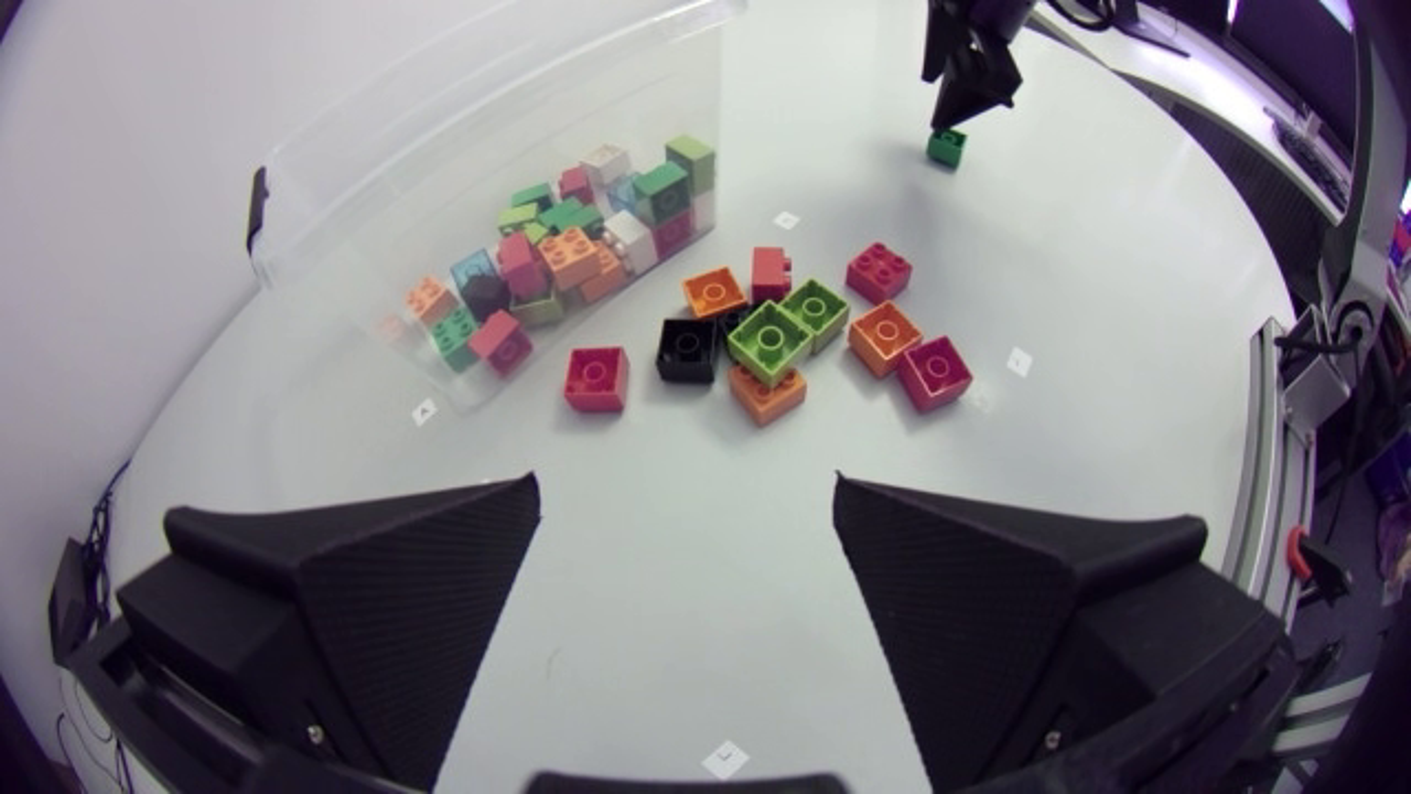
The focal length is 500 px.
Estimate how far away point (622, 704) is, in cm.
20.1
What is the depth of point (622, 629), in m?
0.223
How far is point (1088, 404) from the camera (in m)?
0.243
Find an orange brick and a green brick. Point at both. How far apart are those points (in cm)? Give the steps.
Orange brick: pixel (766, 400), depth ≈ 25.8 cm
Green brick: pixel (766, 342), depth ≈ 26.3 cm
Gap across the image ≈ 3.0 cm
Depth gap = 26.3 - 25.8 = 0.5 cm
Distance = sqrt(gap across the image^2 + depth gap^2) = sqrt(3.0^2 + 0.5^2) = 3.0 cm
